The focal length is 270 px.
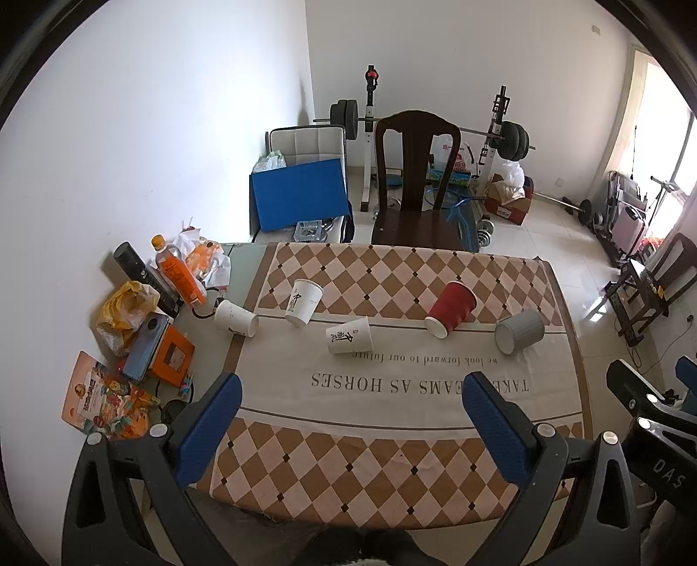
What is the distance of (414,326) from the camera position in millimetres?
584

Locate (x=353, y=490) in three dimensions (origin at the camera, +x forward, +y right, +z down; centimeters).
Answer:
(38.7, 0.5, 34.9)

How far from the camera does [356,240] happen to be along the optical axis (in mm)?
1763

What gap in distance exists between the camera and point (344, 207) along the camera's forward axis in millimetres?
1237

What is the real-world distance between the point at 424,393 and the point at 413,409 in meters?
0.040

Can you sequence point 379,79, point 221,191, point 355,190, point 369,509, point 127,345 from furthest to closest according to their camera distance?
point 355,190
point 379,79
point 221,191
point 127,345
point 369,509

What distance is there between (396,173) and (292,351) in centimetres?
216.1

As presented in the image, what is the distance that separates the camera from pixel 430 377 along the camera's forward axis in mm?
513

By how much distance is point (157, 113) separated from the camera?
1.426 ft

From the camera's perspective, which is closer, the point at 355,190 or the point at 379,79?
the point at 379,79

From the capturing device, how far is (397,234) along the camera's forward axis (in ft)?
4.076

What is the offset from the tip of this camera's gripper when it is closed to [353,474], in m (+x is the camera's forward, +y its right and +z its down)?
(0.275, 0.005, 0.289)

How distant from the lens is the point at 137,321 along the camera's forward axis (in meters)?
0.445

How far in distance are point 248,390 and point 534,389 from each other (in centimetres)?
62.9

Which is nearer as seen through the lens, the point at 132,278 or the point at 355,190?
the point at 132,278

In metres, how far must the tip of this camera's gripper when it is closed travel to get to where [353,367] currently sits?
0.419

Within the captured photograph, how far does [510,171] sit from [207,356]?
2.205 m

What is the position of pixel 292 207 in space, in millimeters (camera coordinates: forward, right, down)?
(1172, -271, -406)

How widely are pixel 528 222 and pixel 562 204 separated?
834 millimetres

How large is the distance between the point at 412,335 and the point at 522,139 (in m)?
1.835

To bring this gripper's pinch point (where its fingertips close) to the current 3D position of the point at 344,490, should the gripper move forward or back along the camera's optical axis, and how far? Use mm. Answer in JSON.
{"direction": "forward", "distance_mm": 258}

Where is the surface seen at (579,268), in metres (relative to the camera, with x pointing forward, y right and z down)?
(1.611, 1.904, -0.227)

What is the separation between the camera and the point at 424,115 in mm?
994

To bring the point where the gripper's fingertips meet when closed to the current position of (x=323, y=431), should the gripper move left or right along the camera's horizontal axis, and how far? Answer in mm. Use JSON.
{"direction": "left", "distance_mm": 52}

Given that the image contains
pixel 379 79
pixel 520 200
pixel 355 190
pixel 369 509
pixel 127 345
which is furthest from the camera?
pixel 355 190

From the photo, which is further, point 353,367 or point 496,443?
point 353,367

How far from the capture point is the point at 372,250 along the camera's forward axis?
2.376ft
